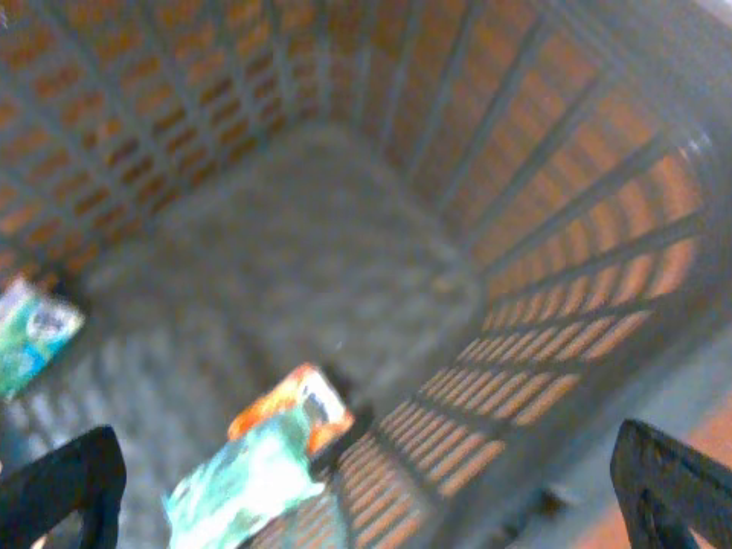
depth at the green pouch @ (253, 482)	30.1 centimetres
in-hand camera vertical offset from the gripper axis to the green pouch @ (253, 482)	17.4 centimetres down
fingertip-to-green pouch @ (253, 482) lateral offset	7.1 centimetres to the left
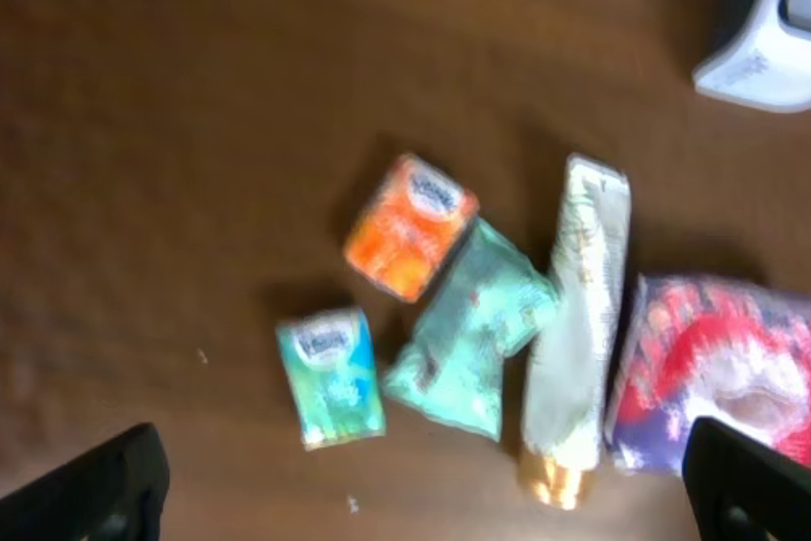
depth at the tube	32.7 centimetres
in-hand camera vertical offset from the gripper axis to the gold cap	20.0 centimetres down
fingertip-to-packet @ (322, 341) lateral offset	6.3 centimetres to the left
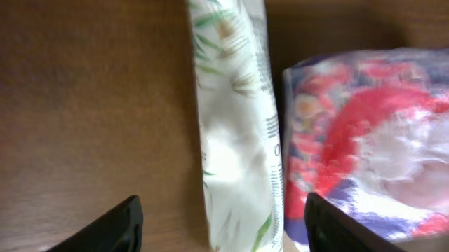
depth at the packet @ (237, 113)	12.0 centimetres
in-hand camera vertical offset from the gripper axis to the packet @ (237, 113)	2.6 centimetres up
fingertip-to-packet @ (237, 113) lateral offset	0.7 centimetres to the right
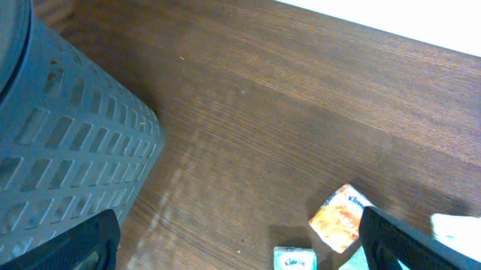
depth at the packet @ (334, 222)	31.3 centimetres
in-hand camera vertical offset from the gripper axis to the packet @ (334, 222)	16.7 centimetres down
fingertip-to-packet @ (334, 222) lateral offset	12.1 centimetres to the right
